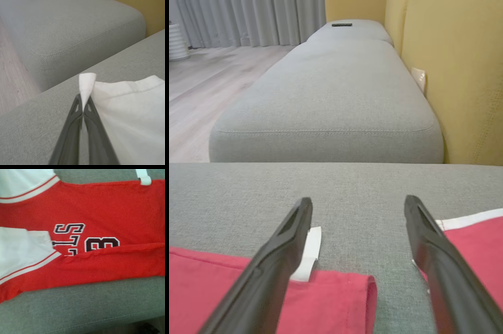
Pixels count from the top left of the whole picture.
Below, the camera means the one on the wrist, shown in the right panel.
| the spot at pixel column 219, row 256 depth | 202 mm |
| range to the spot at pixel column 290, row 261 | 79 mm |
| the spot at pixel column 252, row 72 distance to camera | 2294 mm |
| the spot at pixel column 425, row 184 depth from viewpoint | 289 mm |
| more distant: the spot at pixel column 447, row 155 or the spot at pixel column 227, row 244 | The spot at pixel column 447, row 155 |
